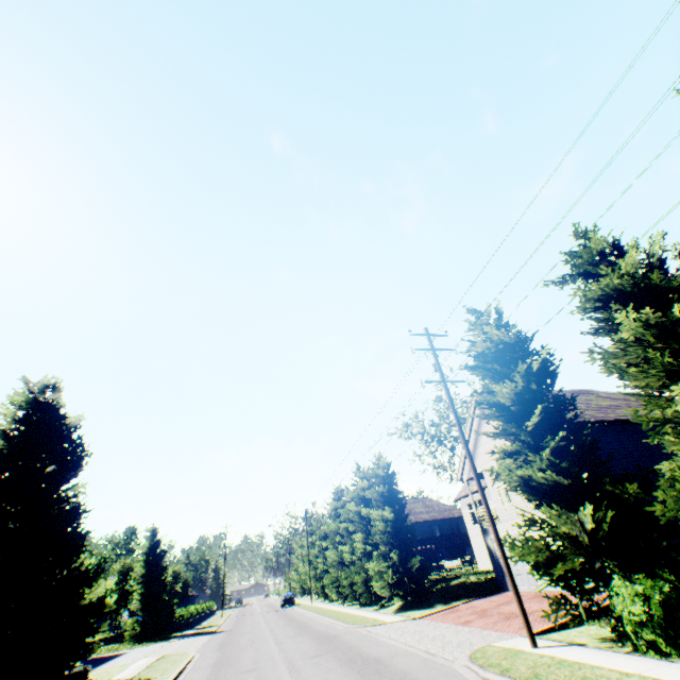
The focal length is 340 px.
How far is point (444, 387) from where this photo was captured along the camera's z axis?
14891 mm

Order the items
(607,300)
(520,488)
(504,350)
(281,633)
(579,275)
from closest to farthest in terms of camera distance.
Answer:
1. (607,300)
2. (579,275)
3. (520,488)
4. (504,350)
5. (281,633)

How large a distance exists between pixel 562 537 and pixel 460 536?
54880 millimetres

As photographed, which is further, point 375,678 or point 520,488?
point 520,488

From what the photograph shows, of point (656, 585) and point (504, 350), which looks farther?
point (504, 350)

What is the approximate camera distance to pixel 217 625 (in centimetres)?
3566

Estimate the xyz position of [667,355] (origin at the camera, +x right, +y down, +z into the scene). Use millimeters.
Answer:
(7728, 363, 8016)

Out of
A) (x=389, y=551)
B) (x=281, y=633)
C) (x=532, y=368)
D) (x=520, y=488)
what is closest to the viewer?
(x=520, y=488)

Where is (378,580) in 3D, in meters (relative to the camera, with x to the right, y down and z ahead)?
(2.71, 16.81, 23.75)

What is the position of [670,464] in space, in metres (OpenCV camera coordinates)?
(7.76, 2.93, 7.98)

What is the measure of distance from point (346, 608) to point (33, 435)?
96.4ft

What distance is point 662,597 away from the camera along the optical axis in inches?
322

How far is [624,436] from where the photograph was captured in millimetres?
17875

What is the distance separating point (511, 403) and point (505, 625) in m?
9.32

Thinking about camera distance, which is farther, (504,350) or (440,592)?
(440,592)

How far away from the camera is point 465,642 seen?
40.1 feet

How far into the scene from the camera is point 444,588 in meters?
24.2

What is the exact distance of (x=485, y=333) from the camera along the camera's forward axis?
1590 centimetres

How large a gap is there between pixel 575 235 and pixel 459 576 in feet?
88.9

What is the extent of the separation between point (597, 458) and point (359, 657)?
1130cm

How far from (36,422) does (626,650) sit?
25.8 metres

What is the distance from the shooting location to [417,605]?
23.6m

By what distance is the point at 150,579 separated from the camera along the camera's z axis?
35.2 meters
